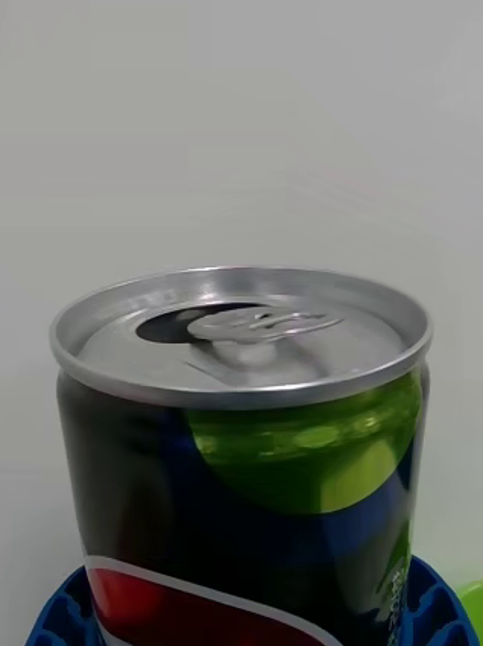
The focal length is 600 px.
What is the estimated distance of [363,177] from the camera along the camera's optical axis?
0.757ft

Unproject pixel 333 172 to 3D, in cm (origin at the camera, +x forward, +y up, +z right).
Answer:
(22.4, 5.5, 3.4)

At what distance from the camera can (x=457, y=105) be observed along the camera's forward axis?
0.801ft

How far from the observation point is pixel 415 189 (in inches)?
9.58

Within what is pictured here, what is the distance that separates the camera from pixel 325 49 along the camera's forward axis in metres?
0.21

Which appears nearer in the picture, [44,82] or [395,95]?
[44,82]

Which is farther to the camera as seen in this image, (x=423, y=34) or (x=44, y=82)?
(x=423, y=34)

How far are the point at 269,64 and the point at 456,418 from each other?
7.20 inches

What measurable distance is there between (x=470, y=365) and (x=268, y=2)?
17.9cm

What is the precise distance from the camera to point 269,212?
0.22 meters

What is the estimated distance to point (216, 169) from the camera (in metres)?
0.21

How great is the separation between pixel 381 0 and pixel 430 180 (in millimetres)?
68

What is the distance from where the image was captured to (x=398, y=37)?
0.739ft

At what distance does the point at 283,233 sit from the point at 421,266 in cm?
7.1

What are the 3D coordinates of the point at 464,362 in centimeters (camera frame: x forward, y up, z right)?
(28.0, -1.9, 10.6)

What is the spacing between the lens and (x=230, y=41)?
20.4cm

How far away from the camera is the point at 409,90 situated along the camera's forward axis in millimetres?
232

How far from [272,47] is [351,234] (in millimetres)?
72

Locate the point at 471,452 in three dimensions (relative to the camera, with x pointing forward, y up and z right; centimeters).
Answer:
(29.8, -6.6, 11.8)

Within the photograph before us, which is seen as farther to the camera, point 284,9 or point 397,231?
point 397,231

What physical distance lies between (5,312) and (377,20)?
16.5 cm
